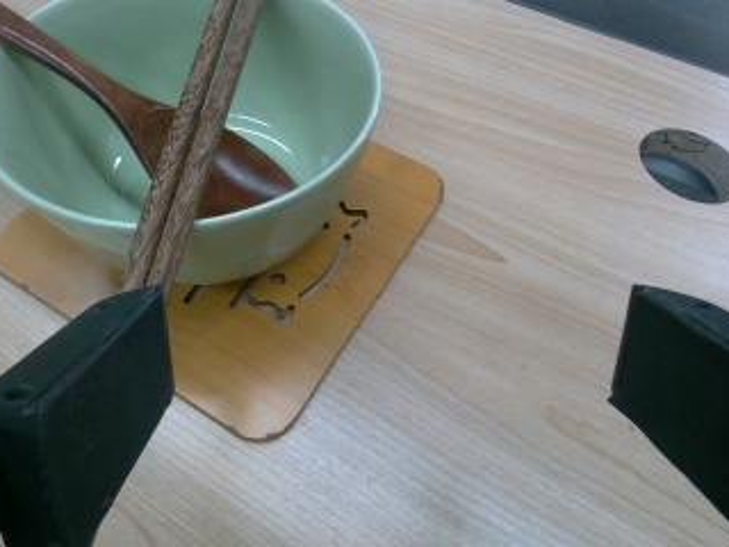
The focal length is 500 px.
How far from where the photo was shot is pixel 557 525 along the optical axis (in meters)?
0.156

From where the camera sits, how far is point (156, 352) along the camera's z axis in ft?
0.268

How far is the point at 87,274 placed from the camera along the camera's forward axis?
18.3 centimetres

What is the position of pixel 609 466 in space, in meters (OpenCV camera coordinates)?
(0.082, 0.064, 0.167)

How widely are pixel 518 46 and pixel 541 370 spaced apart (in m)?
0.198

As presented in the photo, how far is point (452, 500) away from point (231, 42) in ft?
0.524

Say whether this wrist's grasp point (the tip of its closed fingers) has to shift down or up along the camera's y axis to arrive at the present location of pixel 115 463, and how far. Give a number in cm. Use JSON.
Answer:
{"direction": "down", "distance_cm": 2.1}

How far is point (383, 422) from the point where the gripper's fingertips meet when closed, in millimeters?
71

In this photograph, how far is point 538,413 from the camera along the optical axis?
174 millimetres

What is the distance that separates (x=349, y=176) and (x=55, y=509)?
0.373 feet

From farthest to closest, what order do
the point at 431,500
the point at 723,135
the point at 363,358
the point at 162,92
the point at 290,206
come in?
the point at 723,135
the point at 162,92
the point at 363,358
the point at 431,500
the point at 290,206

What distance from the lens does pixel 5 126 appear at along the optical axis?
5.68 inches

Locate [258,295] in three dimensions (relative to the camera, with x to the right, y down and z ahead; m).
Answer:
(-0.040, 0.008, 0.185)

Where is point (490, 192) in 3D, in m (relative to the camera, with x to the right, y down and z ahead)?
(0.057, -0.037, 0.226)

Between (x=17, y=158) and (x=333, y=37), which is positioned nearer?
(x=17, y=158)

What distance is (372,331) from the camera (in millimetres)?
185

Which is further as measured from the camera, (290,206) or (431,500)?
(431,500)

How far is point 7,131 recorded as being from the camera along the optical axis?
0.144 m

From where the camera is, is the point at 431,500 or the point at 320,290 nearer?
the point at 431,500

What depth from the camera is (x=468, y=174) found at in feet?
0.759

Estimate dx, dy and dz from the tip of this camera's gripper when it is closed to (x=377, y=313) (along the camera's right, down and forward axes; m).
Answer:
(0.000, 0.009, 0.076)

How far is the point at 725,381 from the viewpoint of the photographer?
2.81 inches

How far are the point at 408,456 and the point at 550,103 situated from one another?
19.8 centimetres

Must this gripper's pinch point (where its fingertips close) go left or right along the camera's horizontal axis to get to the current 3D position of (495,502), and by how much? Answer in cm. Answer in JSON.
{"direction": "right", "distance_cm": 3.7}

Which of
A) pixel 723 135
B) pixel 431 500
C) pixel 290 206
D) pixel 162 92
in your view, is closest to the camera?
pixel 290 206

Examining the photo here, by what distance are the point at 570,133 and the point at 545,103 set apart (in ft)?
0.076

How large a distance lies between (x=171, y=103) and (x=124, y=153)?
0.098 feet
